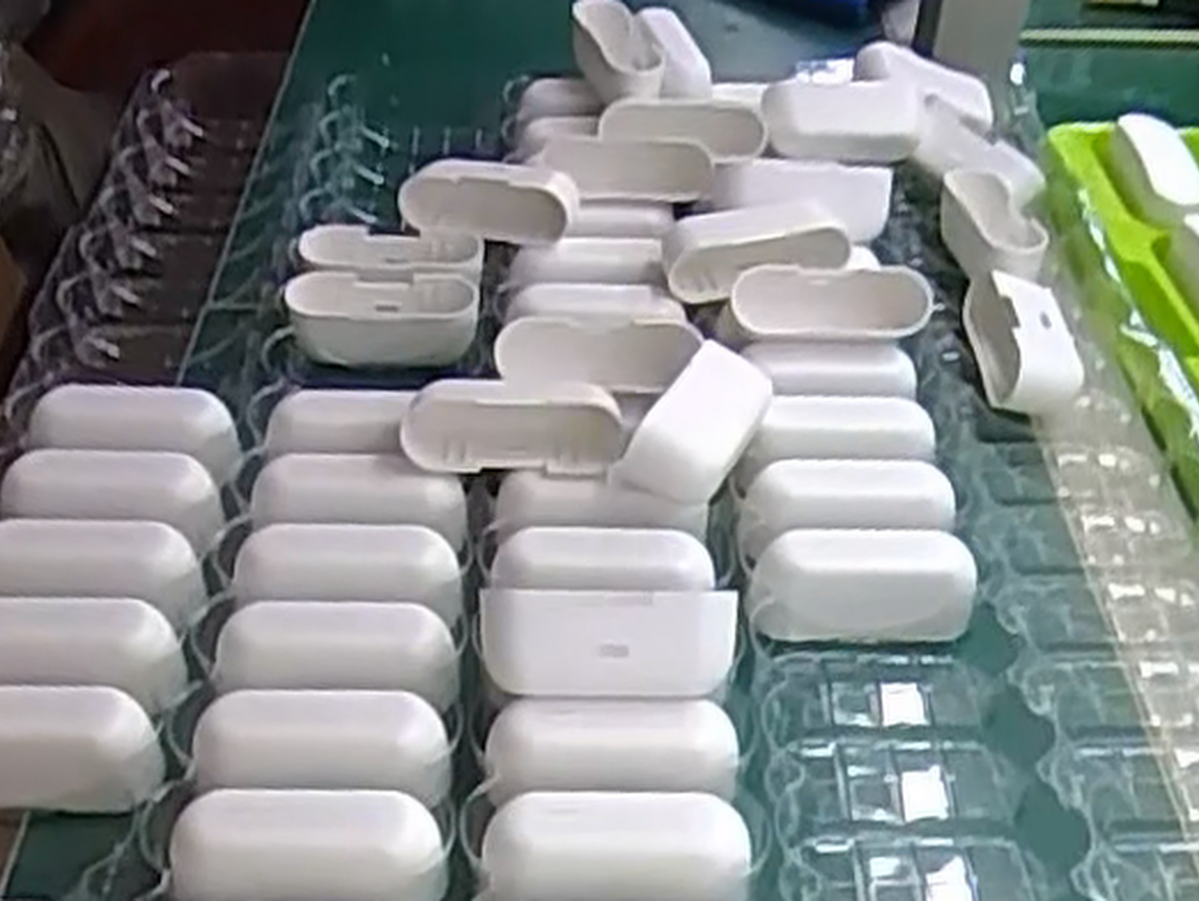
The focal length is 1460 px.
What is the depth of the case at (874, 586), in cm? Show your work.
Edge pixels: (748, 586), (977, 586)
Real size ≈ 6.6 cm
Apparent size = 977 − 748 = 229 px
Depth = focal length × real size / apparent size = 1460 × 6.6 / 229 = 42.1 cm
